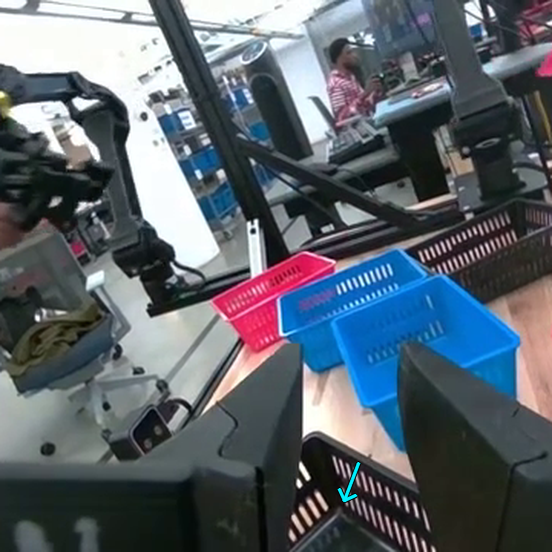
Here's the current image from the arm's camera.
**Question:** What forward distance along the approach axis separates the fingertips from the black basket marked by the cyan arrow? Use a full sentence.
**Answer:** Looking down the gripper's axis, the fingertips are behind the black basket marked by the cyan arrow by 16.0 cm.

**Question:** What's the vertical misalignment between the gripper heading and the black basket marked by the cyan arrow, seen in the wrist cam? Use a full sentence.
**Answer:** In end-effector coordinates, the vertical delta from the gripper's pointing axis to the black basket marked by the cyan arrow is 19.8 cm down.

